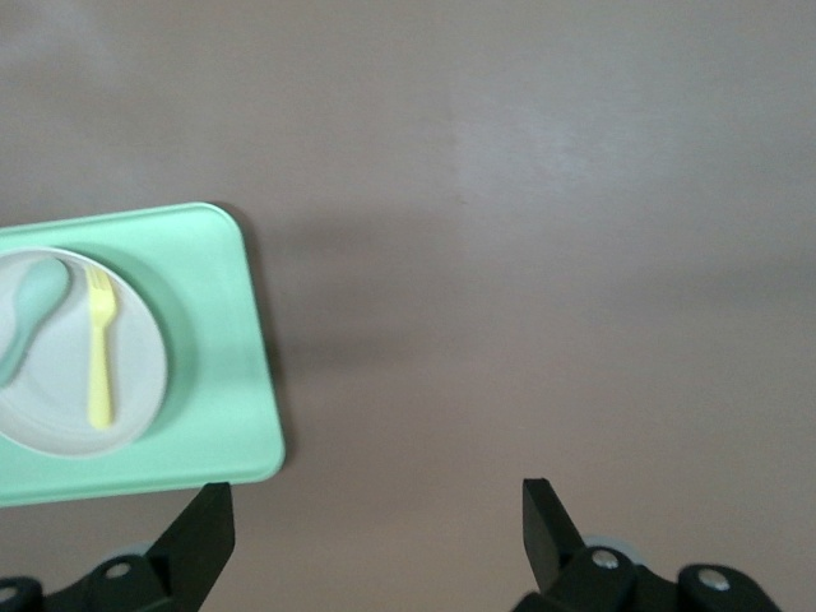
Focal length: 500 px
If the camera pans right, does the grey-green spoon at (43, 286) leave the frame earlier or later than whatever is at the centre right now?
Earlier.

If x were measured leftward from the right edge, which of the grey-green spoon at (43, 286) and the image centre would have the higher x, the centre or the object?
The object.

